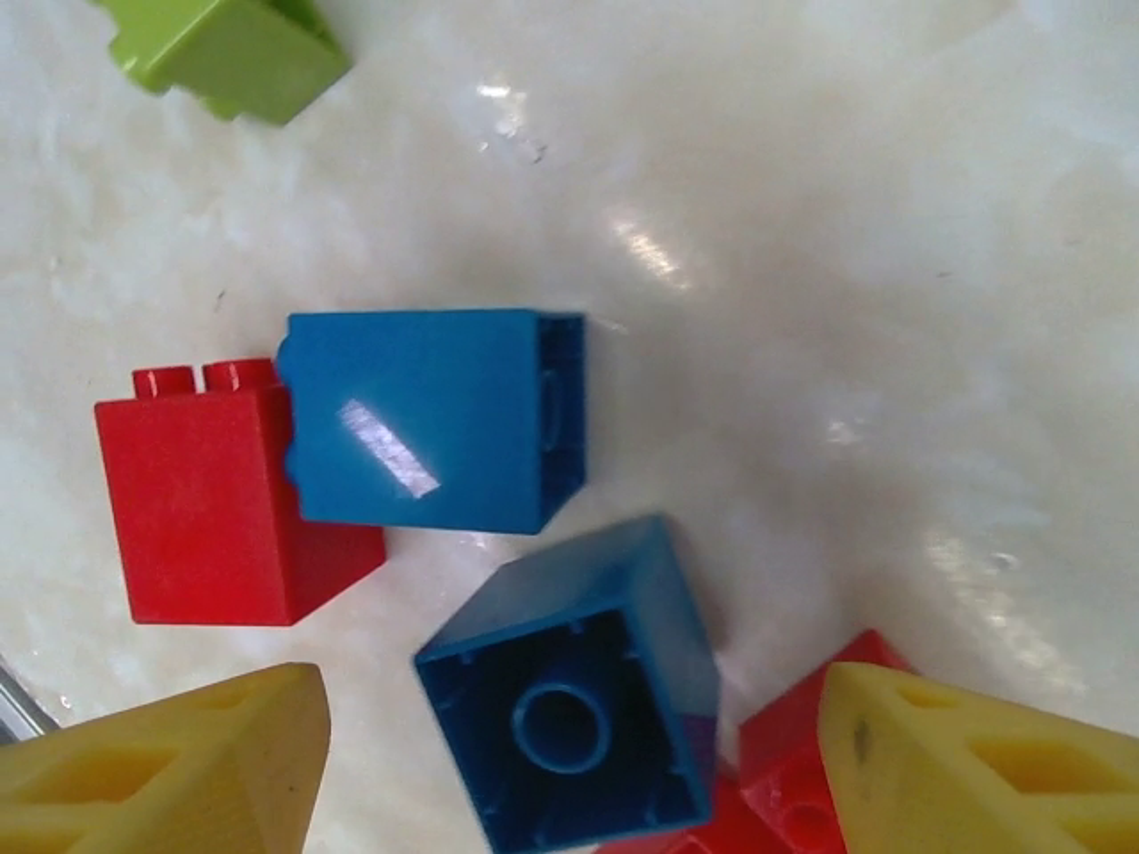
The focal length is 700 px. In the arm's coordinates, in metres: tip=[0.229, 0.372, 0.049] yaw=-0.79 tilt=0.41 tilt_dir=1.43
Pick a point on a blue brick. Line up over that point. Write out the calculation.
Blue brick: at (561, 714)
Going straight down, the gripper lands at: (574, 699)
Gap right in the picture ≈ -0.003 m
Gap up in the picture ≈ -0.006 m
Picture right, in the arm's axes = (cos(yaw), sin(yaw)) = (cos(-0.79), sin(-0.79)) = (0.704, -0.710)
Picture up, in the arm's axes = (-sin(yaw), cos(yaw)) = (0.710, 0.704)
Move = gap right · picture right + gap up · picture up = -0.003 · (0.704, -0.710) + (-0.006) · (0.710, 0.704) = (-0.006, -0.002) m
New position = tip + move = (0.229, 0.372) + (-0.006, -0.002) = (0.223, 0.370) m
Length of the move = √((-0.006)² + (-0.002)²) = 0.006 m
Already lined up (within 0.02 m)? 0.006 < 0.02, so yes
